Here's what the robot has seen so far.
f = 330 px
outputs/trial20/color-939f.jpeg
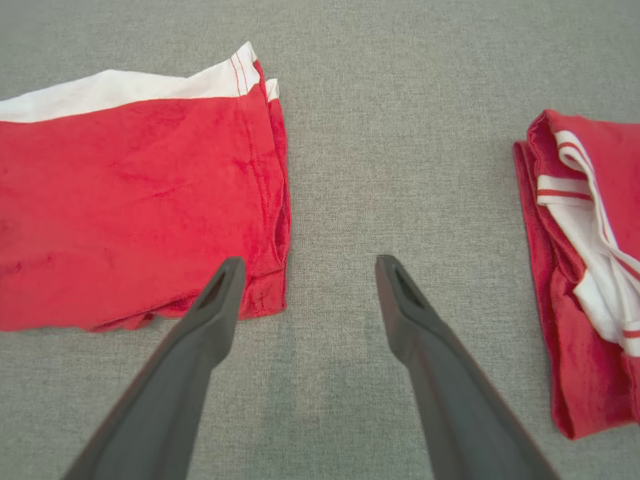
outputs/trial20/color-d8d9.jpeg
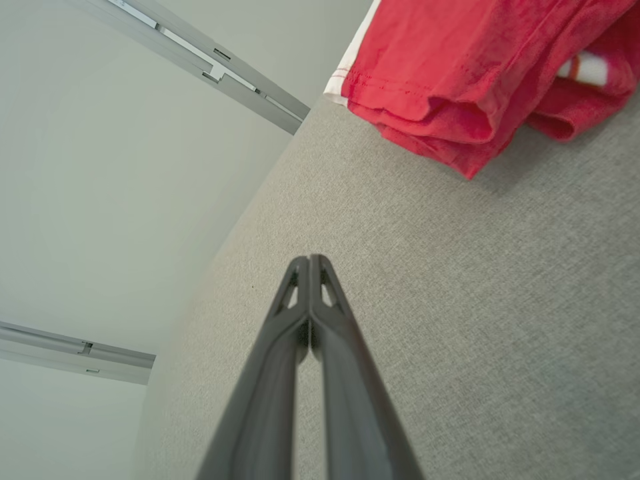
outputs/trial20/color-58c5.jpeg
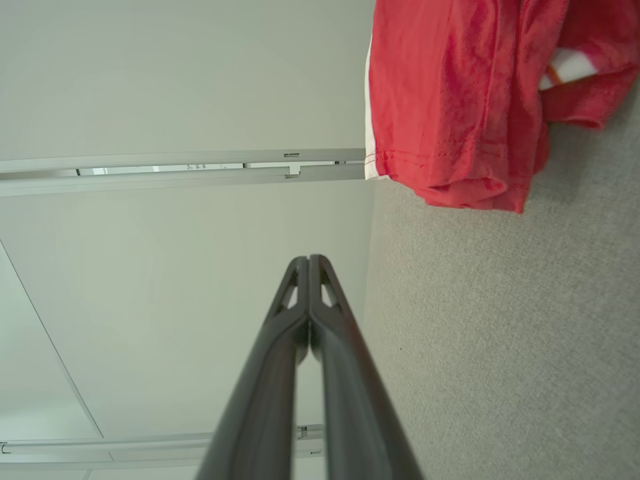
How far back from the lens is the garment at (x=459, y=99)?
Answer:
That's 14.3 centimetres.
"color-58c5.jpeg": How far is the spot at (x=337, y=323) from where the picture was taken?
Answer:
The spot at (x=337, y=323) sits about 7.6 centimetres away.
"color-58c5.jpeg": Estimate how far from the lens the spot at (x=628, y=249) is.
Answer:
14.2 centimetres from the camera.
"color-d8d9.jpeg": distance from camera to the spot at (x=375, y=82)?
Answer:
Its depth is about 21.2 centimetres.
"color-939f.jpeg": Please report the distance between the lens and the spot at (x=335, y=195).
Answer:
The camera is 20.9 centimetres from the spot at (x=335, y=195).
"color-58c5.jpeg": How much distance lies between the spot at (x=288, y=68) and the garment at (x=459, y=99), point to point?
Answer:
Looks like 63.4 centimetres.
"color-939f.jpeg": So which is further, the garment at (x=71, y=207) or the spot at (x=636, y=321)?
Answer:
Probably the garment at (x=71, y=207).
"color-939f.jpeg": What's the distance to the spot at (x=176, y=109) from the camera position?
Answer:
Roughly 20.7 centimetres.
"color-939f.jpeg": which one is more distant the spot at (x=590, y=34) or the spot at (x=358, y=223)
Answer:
I think the spot at (x=590, y=34).
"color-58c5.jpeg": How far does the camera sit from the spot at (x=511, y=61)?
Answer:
Around 13.4 centimetres.
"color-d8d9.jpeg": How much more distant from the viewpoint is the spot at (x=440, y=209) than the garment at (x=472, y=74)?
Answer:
Approximately 7.3 centimetres.
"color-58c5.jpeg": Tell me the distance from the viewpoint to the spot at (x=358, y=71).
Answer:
It's 70.3 centimetres away.
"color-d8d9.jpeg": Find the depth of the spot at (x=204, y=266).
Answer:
That's 97.3 centimetres.
